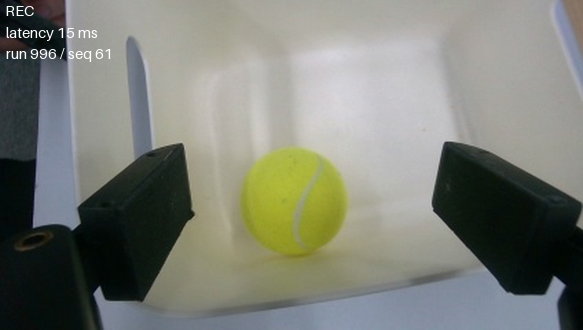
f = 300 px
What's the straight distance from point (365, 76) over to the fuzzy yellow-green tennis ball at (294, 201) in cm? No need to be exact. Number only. 14
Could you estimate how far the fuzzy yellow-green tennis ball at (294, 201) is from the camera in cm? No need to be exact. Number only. 20
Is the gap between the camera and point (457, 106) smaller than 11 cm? No
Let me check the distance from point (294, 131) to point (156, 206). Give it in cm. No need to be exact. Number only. 19
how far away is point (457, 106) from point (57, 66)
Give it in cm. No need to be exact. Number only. 36
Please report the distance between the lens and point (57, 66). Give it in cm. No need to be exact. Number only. 27
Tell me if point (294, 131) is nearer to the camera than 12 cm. No
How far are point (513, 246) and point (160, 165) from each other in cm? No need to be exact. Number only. 9
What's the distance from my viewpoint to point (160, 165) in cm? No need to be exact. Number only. 8
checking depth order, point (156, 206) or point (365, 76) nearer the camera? point (156, 206)
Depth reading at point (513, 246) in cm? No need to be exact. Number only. 7
